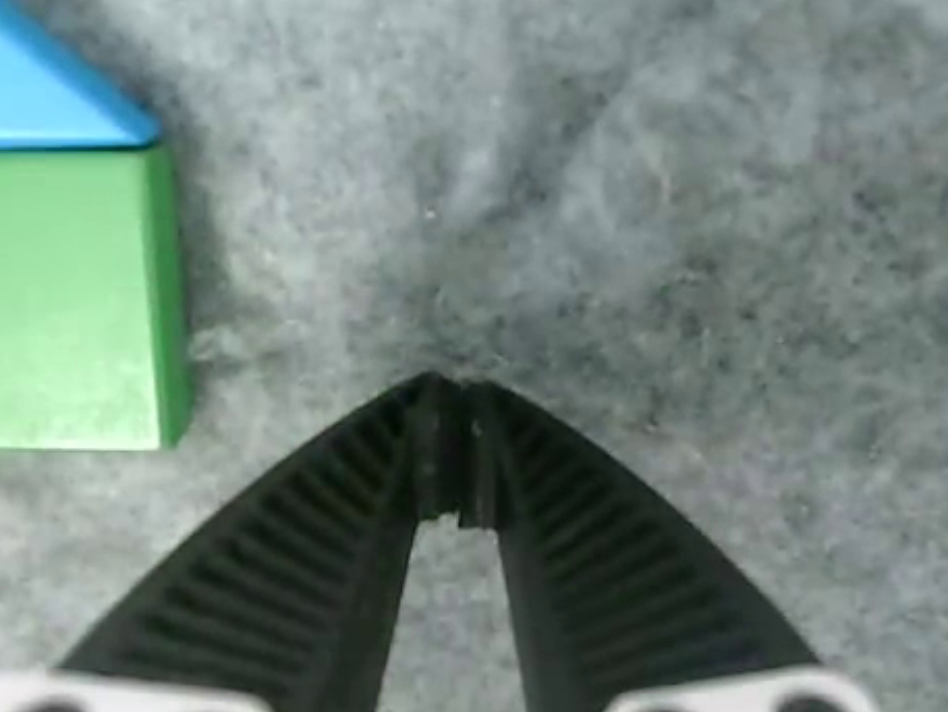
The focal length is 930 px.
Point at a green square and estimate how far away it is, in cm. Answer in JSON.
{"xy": [15, 289], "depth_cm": 10.5}
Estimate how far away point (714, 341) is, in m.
0.12
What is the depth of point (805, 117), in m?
0.11
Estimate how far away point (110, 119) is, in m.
0.10
